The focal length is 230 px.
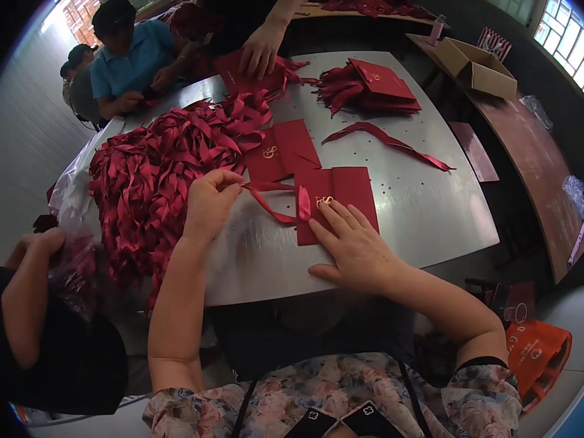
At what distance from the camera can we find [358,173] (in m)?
0.407

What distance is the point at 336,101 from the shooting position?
46.1 cm

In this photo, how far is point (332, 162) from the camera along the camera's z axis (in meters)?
0.419

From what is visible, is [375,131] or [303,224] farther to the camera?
[375,131]

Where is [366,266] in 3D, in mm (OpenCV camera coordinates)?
(102, 66, 295)

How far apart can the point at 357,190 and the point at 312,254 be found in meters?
0.143

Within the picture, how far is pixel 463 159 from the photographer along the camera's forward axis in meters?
0.392

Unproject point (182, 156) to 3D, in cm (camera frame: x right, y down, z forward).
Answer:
(-23.3, -13.4, 42.4)

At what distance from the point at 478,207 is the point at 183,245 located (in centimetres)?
53.7

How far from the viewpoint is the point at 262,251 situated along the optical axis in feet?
1.255

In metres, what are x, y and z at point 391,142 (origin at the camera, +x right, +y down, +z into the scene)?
(0.203, -0.162, 0.417)

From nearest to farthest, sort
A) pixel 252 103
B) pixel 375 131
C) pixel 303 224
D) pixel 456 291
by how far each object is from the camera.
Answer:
pixel 456 291, pixel 303 224, pixel 375 131, pixel 252 103

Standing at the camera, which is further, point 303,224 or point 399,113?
point 399,113

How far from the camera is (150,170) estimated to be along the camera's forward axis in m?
0.406

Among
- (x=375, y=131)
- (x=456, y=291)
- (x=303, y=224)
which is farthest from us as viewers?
(x=375, y=131)

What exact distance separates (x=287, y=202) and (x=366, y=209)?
140 mm

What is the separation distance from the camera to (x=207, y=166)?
1.421ft

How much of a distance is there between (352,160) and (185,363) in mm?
464

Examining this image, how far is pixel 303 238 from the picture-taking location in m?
0.373

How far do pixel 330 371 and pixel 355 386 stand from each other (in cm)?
6.8

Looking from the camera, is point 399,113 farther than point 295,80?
No

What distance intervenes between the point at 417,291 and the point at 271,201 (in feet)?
0.944

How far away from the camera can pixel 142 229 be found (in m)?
0.378
